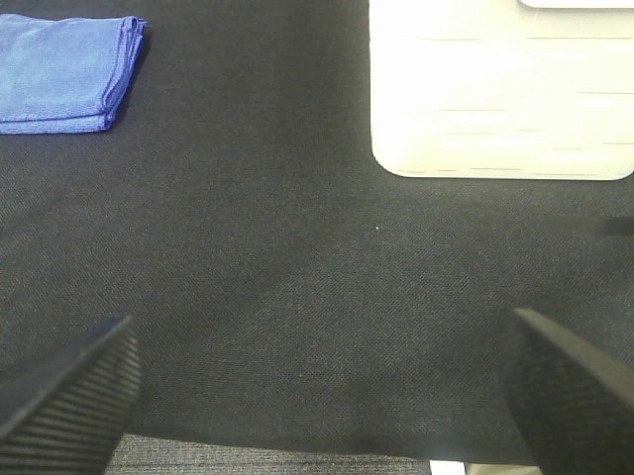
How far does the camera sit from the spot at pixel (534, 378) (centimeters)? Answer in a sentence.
Along the camera's viewing axis, the spot at pixel (534, 378) is 10.1 centimeters out.
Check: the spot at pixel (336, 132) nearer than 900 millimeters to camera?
yes
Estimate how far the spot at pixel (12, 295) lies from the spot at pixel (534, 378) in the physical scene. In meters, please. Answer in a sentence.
The real-world distance between the spot at pixel (534, 378) and the spot at pixel (12, 295) is approximately 0.386 meters.
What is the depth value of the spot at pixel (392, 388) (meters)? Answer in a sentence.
The range from the camera to the spot at pixel (392, 388) is 0.330 meters.
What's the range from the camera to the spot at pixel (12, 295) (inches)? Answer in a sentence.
The spot at pixel (12, 295) has a depth from the camera of 14.7 inches.
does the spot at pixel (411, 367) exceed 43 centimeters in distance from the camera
no
